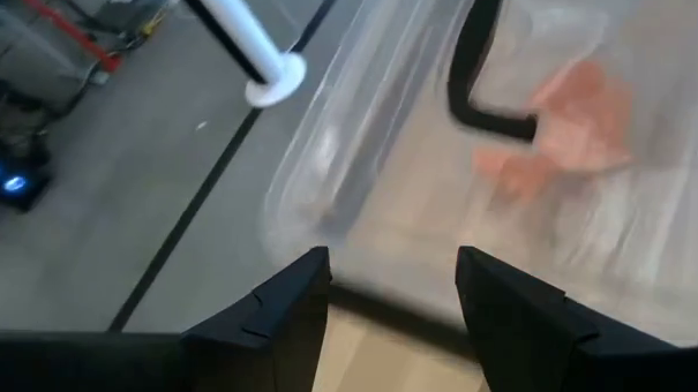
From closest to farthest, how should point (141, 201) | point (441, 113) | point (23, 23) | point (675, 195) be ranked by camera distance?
point (675, 195) < point (441, 113) < point (141, 201) < point (23, 23)

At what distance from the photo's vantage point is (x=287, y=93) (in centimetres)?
160.4

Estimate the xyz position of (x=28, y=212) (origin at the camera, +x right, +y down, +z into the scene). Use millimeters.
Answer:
(-1780, 93, 2050)

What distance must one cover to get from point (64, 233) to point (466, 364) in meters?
2.175

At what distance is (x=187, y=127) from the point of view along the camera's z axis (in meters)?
1.820

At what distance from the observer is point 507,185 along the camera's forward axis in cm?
28.4

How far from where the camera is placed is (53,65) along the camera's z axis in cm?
262.3

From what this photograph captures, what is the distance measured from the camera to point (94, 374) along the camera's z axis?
1.42 inches

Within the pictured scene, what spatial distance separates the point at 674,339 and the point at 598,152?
0.121 m

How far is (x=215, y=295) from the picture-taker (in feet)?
4.198

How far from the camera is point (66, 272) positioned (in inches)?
65.89

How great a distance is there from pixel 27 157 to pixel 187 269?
1.739 metres

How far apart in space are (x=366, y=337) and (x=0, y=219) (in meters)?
2.739

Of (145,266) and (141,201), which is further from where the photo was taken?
(141,201)

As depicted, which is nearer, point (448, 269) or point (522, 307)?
point (522, 307)

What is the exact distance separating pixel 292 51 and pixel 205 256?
3.314ft

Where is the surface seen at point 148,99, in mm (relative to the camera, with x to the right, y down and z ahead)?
(-1136, -545, 2106)

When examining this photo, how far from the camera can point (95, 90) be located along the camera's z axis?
8.026ft

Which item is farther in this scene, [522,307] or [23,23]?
[23,23]

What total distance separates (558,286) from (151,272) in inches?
60.53

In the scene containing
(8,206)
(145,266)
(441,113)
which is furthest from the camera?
(8,206)

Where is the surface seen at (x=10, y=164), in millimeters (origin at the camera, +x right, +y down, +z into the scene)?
(-1837, -172, 2010)

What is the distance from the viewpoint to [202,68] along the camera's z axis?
2.019 metres
